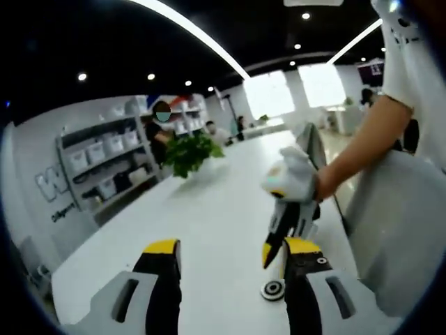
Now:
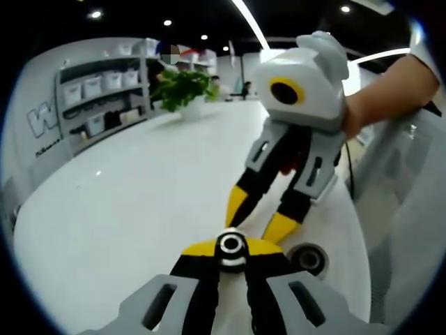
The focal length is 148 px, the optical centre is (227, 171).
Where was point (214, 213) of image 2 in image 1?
[256, 270]
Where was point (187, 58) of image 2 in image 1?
[178, 108]
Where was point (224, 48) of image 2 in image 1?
[209, 89]
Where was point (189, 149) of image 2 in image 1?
[218, 219]
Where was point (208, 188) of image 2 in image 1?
[246, 254]
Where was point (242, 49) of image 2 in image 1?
[225, 85]
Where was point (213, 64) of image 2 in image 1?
[203, 108]
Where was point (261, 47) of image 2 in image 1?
[242, 79]
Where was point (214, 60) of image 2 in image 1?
[203, 103]
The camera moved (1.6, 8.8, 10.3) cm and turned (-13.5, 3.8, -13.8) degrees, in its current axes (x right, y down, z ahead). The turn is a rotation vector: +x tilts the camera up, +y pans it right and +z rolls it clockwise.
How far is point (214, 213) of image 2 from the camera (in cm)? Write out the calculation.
In image 1: (256, 270)
Lens distortion: too large to triangulate
Depth ~ 18.2 cm
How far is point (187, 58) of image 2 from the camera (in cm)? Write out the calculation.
In image 1: (178, 108)
Lens distortion: too large to triangulate
Depth ~ 264.4 cm
